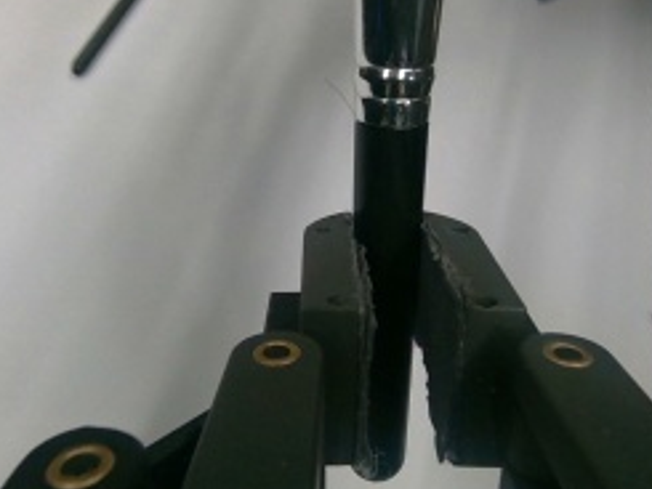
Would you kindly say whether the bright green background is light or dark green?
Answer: Neither; it's pale grey.
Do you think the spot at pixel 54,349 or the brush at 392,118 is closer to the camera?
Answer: The brush at 392,118 is nearer.
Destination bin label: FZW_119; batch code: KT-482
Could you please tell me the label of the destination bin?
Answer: The destination bin is labelled FZW_119.
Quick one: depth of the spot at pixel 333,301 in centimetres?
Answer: The spot at pixel 333,301 sits about 8.1 cm away.
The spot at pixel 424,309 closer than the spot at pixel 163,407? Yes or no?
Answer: Yes
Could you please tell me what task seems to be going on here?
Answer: A gripper seems to be grasping a black handle with a shiny metal collar.
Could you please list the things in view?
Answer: Black gripper, black handle with shiny metal collar, thin black rod, pale surface.
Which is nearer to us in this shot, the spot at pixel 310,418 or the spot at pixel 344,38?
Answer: The closer one is the spot at pixel 310,418.
